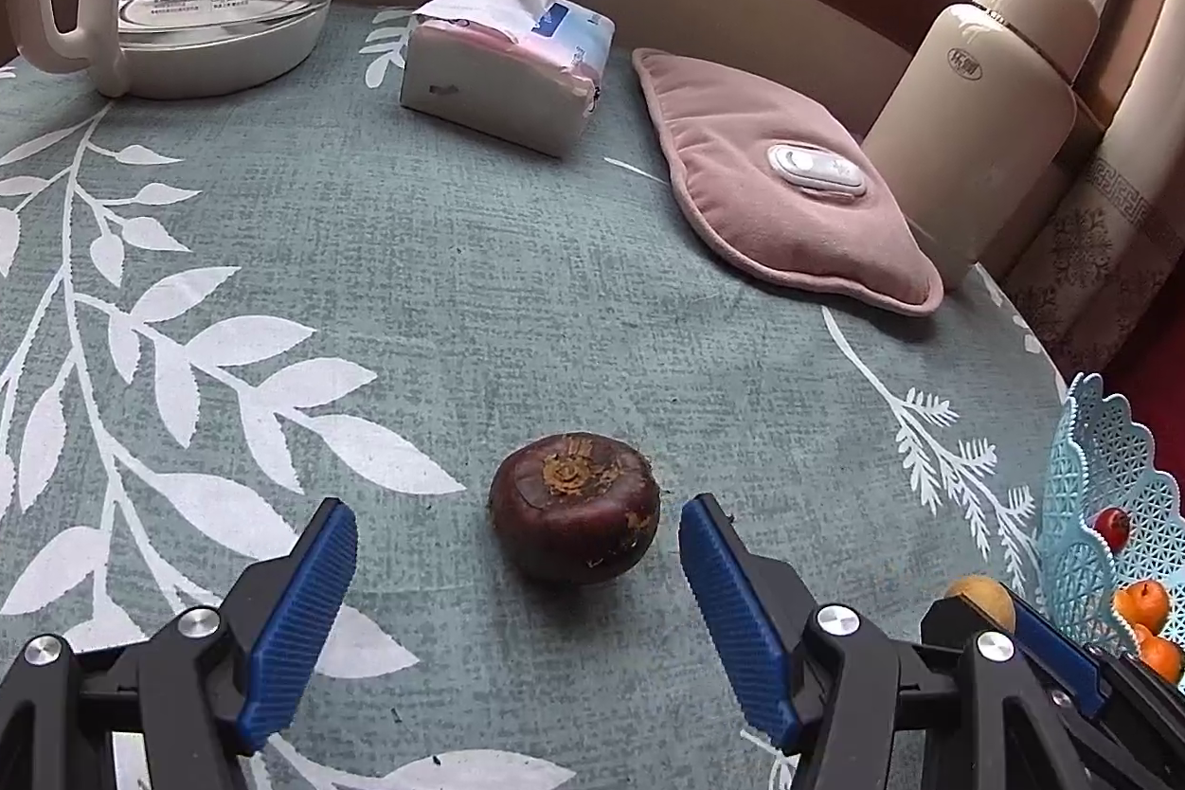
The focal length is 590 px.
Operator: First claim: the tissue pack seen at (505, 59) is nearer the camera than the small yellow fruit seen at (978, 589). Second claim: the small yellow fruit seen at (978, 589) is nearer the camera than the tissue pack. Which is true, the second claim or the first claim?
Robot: The second claim.
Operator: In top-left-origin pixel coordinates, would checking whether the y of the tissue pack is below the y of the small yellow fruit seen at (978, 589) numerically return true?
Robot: Yes.
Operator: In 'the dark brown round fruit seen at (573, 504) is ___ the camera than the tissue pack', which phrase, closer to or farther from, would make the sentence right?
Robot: Closer to.
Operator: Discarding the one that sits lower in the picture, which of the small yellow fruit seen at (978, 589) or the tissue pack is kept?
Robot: The tissue pack.
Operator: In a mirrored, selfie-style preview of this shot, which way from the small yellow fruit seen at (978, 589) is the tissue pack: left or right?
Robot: Right.
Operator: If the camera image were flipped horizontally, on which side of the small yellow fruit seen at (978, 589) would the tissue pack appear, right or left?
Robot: Right.
